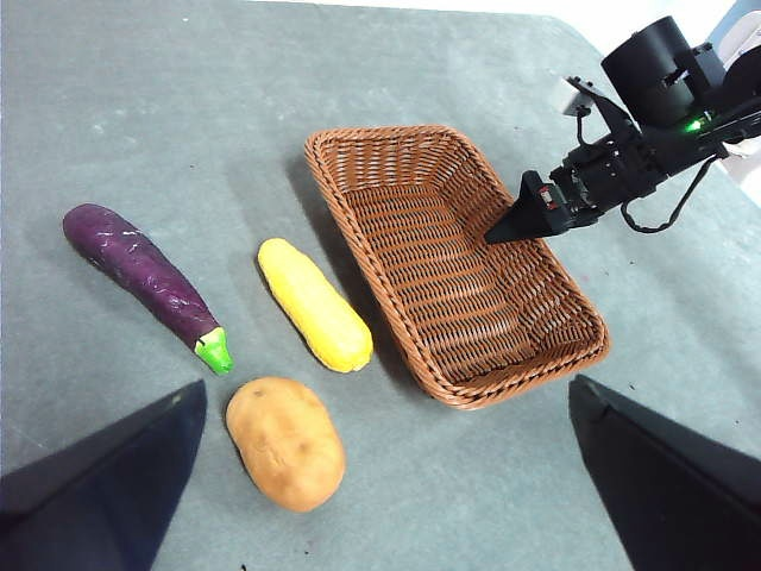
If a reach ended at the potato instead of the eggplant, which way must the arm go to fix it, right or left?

left

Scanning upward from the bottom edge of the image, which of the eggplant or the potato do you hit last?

the eggplant

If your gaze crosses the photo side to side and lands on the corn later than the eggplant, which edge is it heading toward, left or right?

right

